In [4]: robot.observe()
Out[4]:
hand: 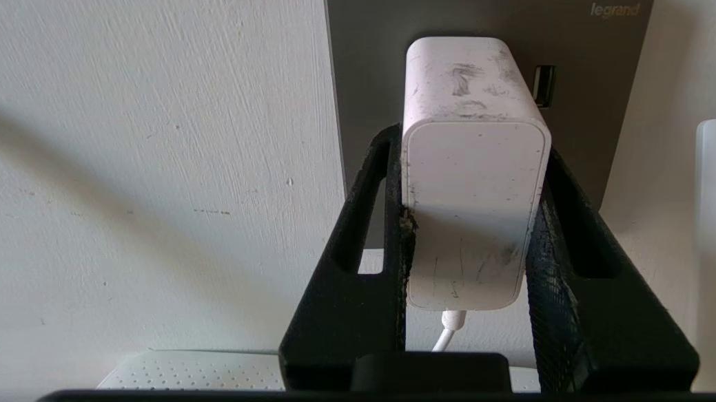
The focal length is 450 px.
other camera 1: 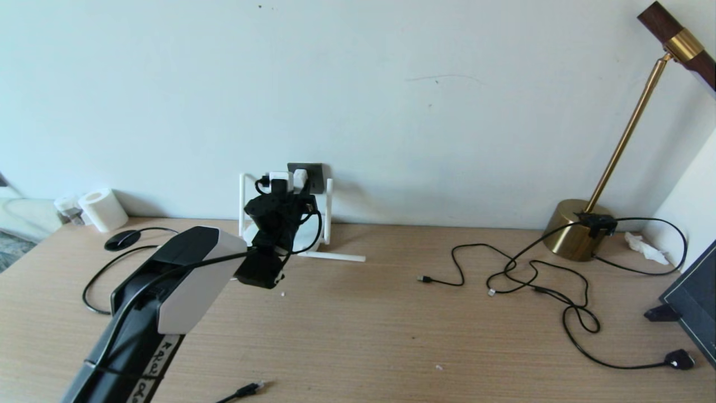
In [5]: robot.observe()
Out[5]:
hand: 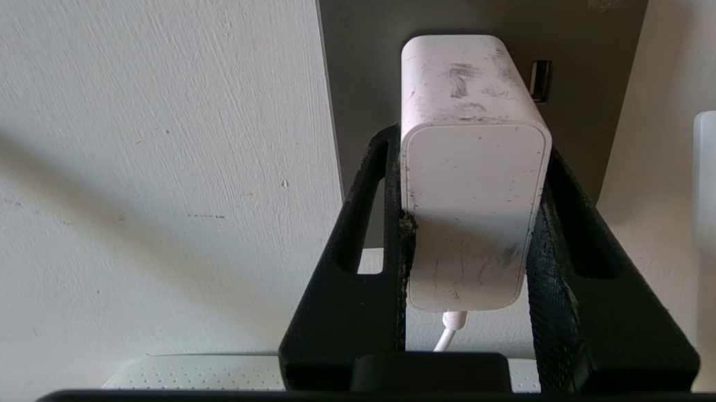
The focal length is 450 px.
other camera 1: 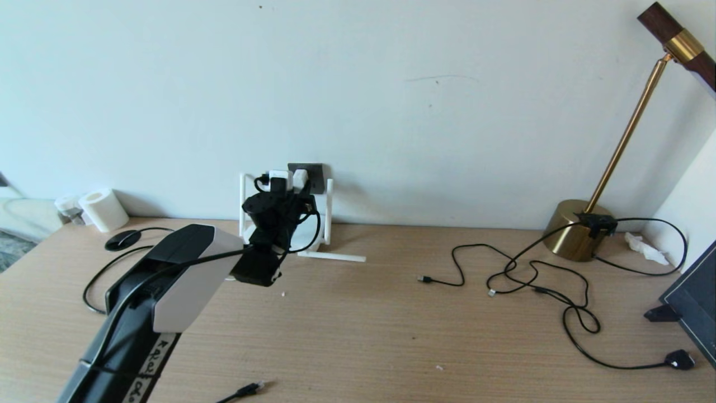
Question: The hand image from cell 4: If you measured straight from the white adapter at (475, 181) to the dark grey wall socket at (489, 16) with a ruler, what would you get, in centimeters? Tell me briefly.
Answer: approx 5 centimeters

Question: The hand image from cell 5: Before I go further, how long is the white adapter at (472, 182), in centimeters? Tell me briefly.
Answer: Around 7 centimeters long.

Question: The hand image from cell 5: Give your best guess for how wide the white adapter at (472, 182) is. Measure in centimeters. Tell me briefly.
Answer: Maybe 3 centimeters.

